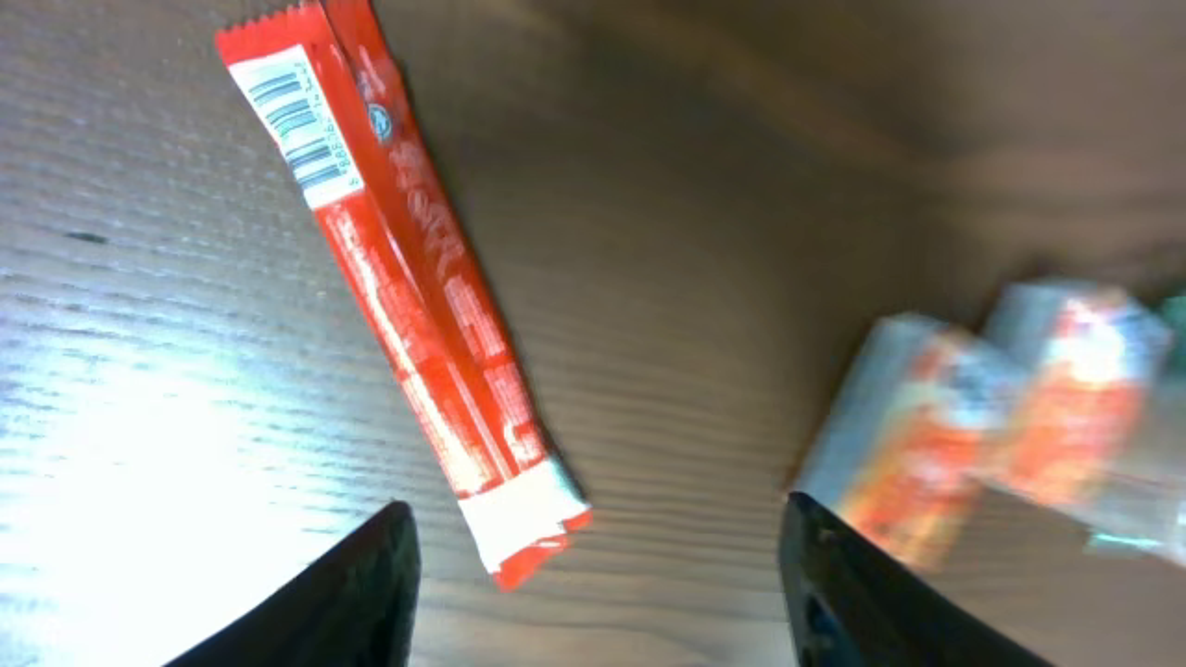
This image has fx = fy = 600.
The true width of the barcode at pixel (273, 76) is 0.014 m.
